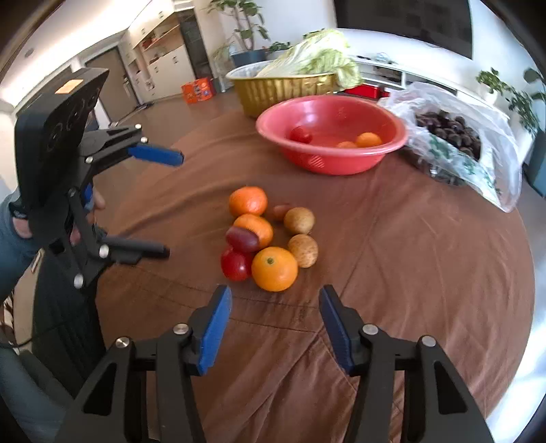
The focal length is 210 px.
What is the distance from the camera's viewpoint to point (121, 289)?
18.8cm

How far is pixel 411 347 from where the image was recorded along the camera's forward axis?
6.5 centimetres

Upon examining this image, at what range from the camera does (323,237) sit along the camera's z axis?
0.627 ft

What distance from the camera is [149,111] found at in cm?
295.7

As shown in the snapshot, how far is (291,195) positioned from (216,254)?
104 mm

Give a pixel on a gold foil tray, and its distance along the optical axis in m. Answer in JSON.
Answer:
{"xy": [287, 90], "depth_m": 0.298}

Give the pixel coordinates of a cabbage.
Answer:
(314, 56)

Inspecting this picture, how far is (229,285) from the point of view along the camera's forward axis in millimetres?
176

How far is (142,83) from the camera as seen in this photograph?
10.163 ft

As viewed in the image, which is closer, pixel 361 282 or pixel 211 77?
pixel 361 282

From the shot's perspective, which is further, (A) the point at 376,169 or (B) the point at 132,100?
(B) the point at 132,100

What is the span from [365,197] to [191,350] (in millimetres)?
215

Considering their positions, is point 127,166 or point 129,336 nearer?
point 129,336

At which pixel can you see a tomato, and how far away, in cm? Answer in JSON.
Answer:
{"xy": [301, 134], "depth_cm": 26.9}

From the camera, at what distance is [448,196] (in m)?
0.20

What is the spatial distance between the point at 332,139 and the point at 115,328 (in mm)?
384

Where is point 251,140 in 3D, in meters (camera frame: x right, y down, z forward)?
(-0.037, -0.160, 0.324)

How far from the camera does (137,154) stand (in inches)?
6.39

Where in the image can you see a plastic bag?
(478,150)

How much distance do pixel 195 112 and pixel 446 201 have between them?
2.60m

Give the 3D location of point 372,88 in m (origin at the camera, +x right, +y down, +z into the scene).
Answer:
(0.944, -1.416, 1.466)

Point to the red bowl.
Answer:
[331, 160]
